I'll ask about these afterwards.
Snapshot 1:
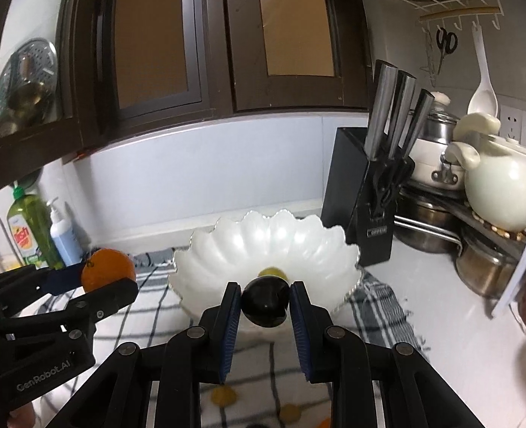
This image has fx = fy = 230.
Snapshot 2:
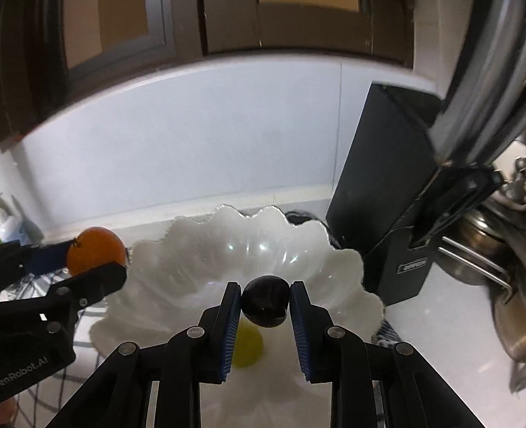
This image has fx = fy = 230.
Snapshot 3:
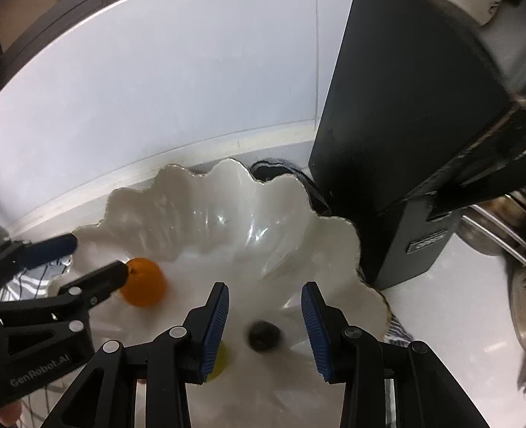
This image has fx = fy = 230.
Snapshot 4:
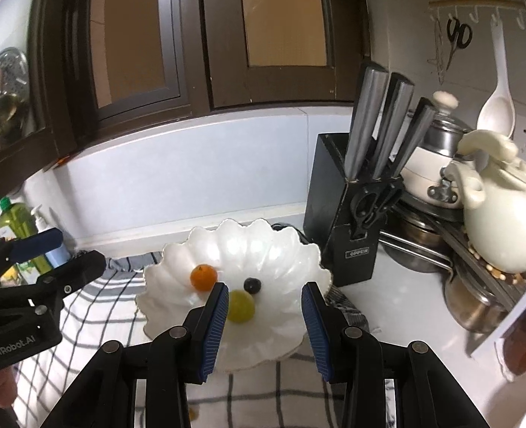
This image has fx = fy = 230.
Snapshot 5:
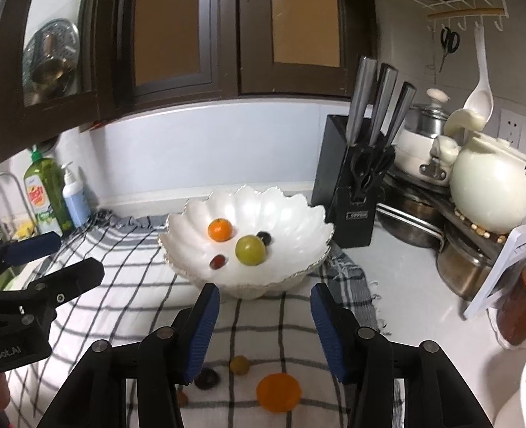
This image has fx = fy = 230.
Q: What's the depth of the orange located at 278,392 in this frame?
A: Roughly 170 millimeters.
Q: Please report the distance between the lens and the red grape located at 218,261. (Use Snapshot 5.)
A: Roughly 360 millimeters.
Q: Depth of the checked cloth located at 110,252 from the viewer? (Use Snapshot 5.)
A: Close to 409 millimeters.
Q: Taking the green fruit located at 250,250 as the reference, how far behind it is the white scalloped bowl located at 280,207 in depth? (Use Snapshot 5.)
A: 112 millimeters farther.
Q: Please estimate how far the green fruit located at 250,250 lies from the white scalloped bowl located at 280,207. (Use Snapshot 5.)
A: I'd say 142 millimeters.
